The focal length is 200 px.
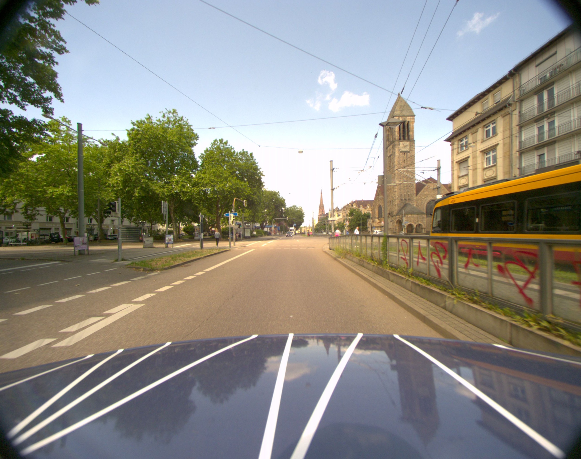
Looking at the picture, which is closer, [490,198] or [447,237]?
[490,198]

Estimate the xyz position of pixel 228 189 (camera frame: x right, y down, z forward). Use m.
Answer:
(-9.64, -6.52, 31.17)

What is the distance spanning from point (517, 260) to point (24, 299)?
10461mm

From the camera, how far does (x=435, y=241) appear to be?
12572 millimetres

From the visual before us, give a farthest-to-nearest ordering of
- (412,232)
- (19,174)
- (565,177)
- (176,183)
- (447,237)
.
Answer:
(412,232)
(176,183)
(19,174)
(447,237)
(565,177)

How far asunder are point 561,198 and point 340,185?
45.1ft

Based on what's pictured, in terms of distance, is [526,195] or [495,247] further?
[495,247]

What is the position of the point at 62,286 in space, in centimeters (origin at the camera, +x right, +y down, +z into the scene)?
(-745, 179, 663)

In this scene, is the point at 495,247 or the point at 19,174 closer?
the point at 495,247

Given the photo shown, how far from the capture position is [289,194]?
4457 cm

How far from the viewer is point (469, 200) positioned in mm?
9843

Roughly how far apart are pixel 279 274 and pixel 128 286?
196 inches

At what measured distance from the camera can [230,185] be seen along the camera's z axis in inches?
1204

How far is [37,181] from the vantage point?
1077 inches

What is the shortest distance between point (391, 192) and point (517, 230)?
7300 centimetres

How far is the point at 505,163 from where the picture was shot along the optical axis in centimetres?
2307

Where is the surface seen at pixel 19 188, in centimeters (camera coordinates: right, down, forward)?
(-3357, -533, 2519)

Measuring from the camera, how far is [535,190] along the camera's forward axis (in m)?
7.10

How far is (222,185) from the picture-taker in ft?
99.9

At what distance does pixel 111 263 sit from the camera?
37.2 feet

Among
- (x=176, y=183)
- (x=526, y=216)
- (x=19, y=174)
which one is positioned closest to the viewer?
(x=526, y=216)

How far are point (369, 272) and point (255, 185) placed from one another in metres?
37.2

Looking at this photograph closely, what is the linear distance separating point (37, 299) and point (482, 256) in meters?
9.78
